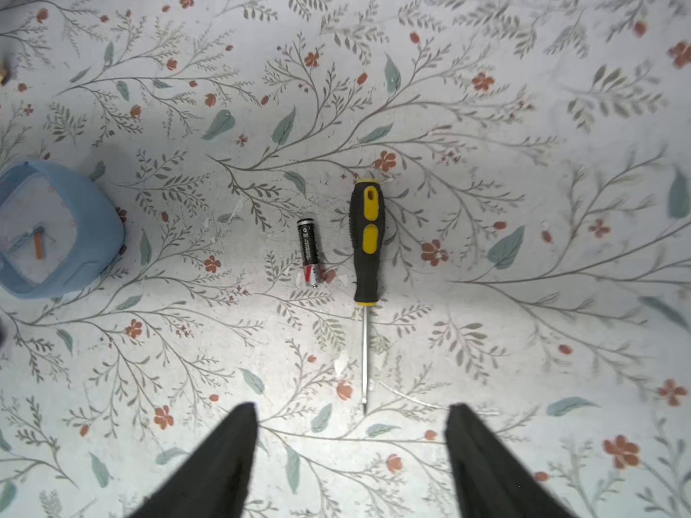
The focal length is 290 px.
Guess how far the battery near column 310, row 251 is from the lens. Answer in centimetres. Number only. 21.8
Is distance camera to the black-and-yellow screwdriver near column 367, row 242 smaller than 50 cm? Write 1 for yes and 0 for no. 1
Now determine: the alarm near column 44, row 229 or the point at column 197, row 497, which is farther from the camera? alarm near column 44, row 229
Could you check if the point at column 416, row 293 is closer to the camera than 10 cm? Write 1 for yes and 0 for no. 0
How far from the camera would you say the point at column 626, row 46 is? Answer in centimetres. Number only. 19.5
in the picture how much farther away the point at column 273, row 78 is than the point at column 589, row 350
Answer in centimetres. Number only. 6.2
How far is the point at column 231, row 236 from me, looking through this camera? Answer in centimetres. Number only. 24.6
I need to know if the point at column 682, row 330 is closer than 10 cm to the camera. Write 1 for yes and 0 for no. 0
